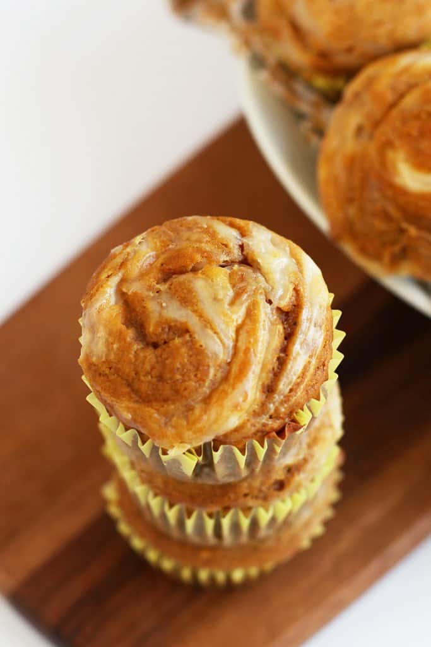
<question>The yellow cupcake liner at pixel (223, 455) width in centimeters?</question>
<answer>6.0 cm</answer>
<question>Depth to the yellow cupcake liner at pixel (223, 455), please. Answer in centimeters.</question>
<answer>35.0 cm</answer>
